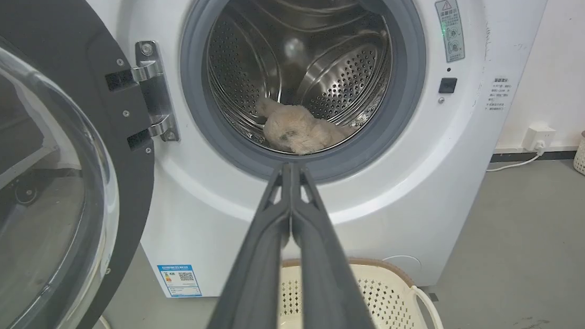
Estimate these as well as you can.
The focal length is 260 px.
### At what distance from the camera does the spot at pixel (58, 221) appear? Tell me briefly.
Roughly 0.272 m.

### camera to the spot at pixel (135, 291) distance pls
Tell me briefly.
Maybe 0.625 m.

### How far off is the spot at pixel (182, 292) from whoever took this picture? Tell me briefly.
0.571 m, roughly.

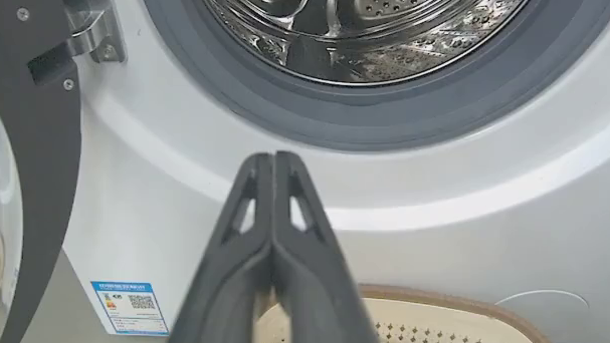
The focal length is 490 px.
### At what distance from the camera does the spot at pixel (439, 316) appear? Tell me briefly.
Roughly 0.518 m.

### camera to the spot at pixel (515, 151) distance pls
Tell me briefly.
Maybe 0.421 m.

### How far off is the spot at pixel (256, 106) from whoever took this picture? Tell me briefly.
0.403 m, roughly.

